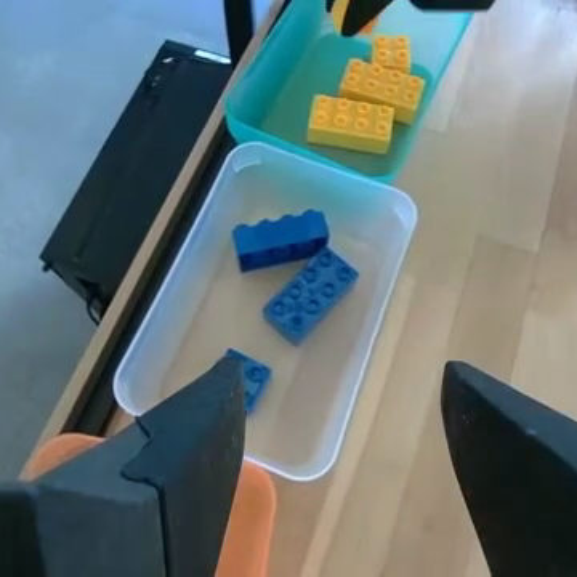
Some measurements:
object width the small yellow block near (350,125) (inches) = 1.5
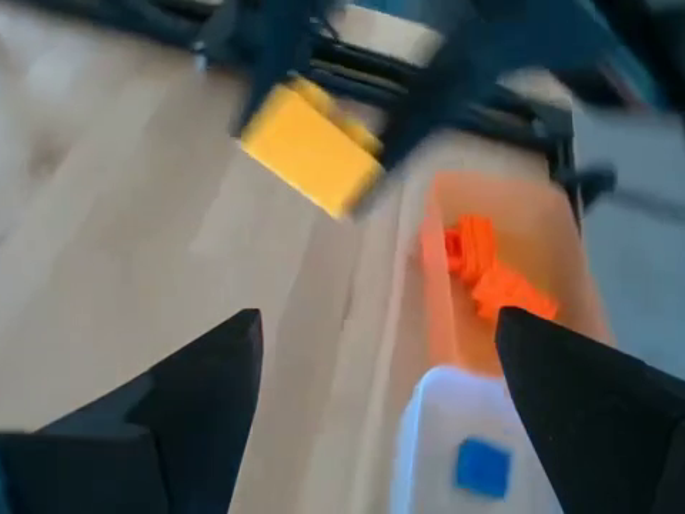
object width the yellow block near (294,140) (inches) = 0.8
